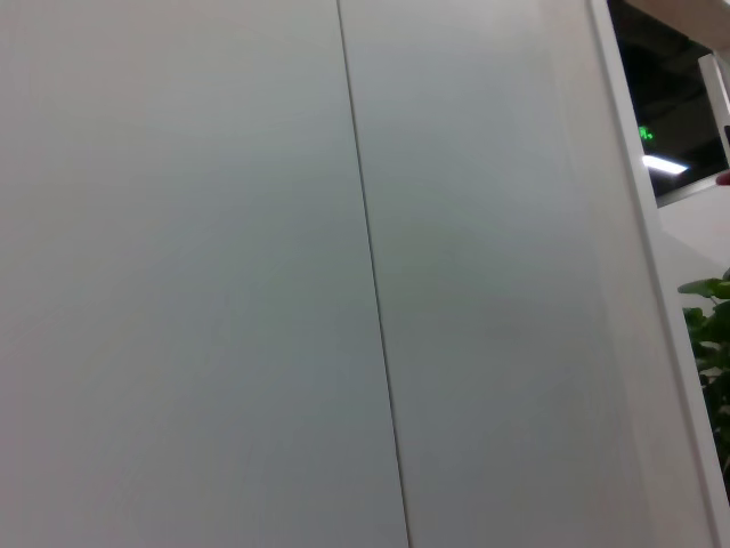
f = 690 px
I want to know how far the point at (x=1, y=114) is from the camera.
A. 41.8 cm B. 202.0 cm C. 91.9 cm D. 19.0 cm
A
